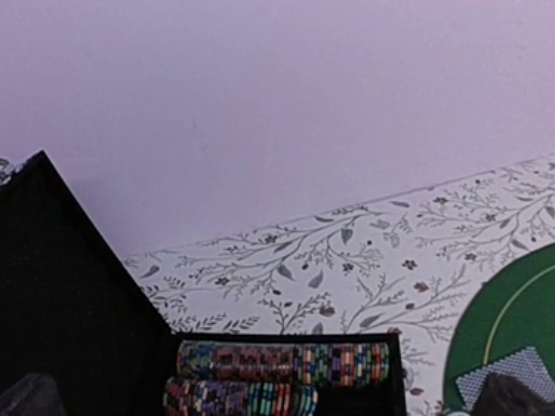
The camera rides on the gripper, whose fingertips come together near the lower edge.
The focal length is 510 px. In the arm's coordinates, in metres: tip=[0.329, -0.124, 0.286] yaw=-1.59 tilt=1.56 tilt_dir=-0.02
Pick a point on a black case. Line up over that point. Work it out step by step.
Black case: pixel (22, 292)
Spot straight below the gripper: below the picture
Error right in the picture ≈ -0.178 m
Error up in the picture ≈ 0.175 m
Picture right, in the arm's axes = (cos(yaw), sin(yaw)) = (cos(-1.59), sin(-1.59)) = (-0.019, -1.000)
Picture up, in the arm's axes = (-sin(yaw), cos(yaw)) = (1.000, -0.019)
Move = error right × picture right + error up × picture up = -0.178 × (-0.019, -1.000) + 0.175 × (1.000, -0.019) = (0.178, 0.175) m
Target = tip + move = (0.329, -0.124) + (0.178, 0.175) = (0.507, 0.051) m
Distance to move = √(0.178² + 0.175²) = 0.250 m
Lined up already (within 0.02 m)? 0.250 ≥ 0.02, so no
